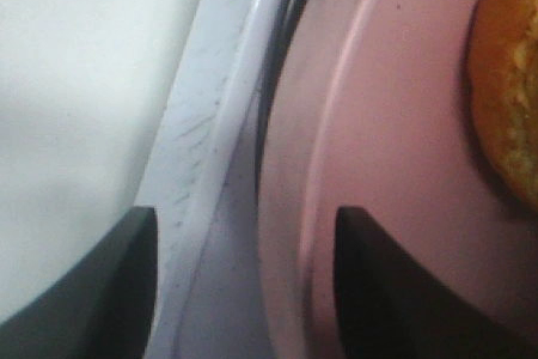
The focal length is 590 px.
Query: Within 1 inch, is the end effector aimed at the plate at pixel x=392, y=129?
A. No
B. Yes
Result: A.
Query: How deep is the plate at pixel x=392, y=129 relative to the fingertips, in the gripper's pointing direction?
A. 1.3 inches
B. 2.0 inches
Result: B.
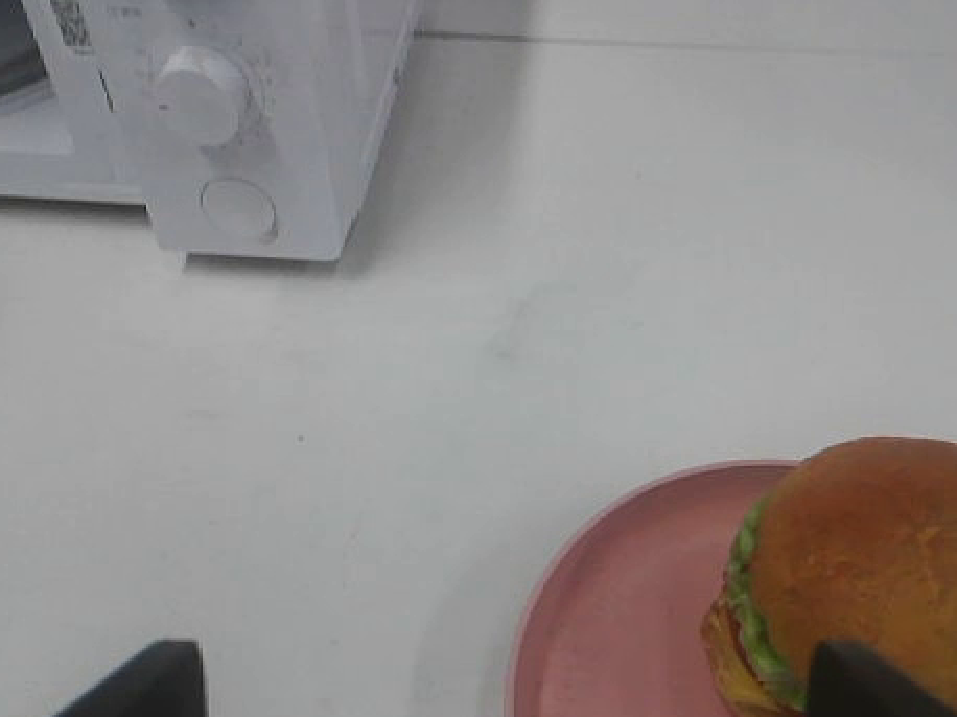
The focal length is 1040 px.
Query: How deep is the burger at pixel x=907, y=575 relative to the fingertips, in the gripper's pointing direction?
A. 5.9 inches
B. 3.3 inches
C. 1.9 inches
Result: A.
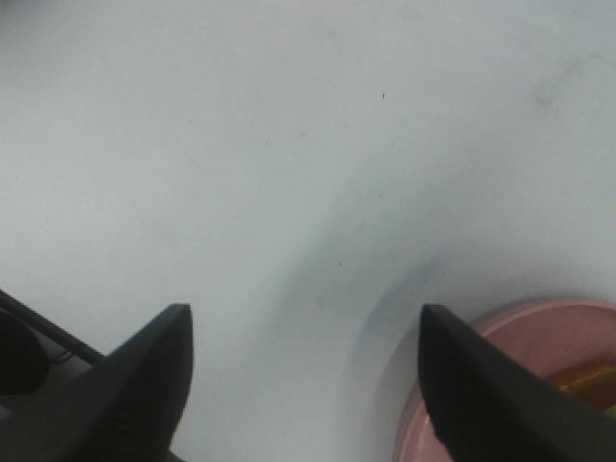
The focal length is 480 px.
Query: How deep is the flat pink plate at pixel x=525, y=337 relative to the fingertips, in the gripper's pointing direction?
A. 11.7 inches
B. 5.8 inches
C. 23.8 inches
Result: B.
